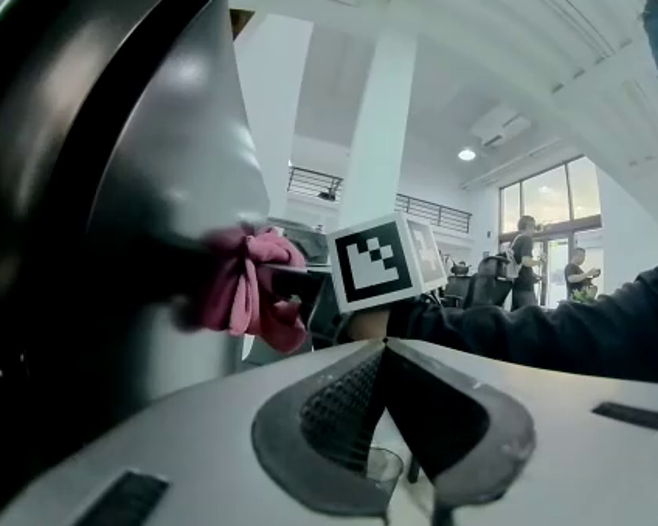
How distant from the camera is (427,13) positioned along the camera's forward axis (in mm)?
921

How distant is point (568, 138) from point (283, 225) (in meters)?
2.649

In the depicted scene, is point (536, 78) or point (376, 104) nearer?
point (376, 104)

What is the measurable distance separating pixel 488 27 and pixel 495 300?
2.106 m

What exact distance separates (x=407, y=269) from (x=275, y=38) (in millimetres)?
2153

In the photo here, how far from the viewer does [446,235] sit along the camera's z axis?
6.640m

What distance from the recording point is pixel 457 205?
22.018ft

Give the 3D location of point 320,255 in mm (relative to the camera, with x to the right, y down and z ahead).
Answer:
(-49, -42, 1321)

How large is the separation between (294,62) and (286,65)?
327 millimetres

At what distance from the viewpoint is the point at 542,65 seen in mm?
920

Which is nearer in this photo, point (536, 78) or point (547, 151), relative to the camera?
point (536, 78)

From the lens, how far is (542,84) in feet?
3.469

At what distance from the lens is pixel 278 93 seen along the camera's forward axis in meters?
2.008

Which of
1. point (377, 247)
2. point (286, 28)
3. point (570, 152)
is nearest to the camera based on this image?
point (377, 247)

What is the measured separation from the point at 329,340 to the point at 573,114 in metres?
2.675

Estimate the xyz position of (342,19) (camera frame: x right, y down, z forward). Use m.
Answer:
(-0.004, -1.536, 1.020)

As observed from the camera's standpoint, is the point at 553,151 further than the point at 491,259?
Yes

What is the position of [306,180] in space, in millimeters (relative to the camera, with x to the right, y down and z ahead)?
(-719, -2401, 6696)

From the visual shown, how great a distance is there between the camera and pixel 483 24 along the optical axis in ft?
2.783

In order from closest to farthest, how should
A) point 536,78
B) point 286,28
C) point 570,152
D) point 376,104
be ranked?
point 376,104, point 536,78, point 286,28, point 570,152

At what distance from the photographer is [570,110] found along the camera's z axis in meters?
1.074

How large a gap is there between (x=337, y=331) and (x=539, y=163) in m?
7.077

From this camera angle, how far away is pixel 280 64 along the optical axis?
5.590 ft
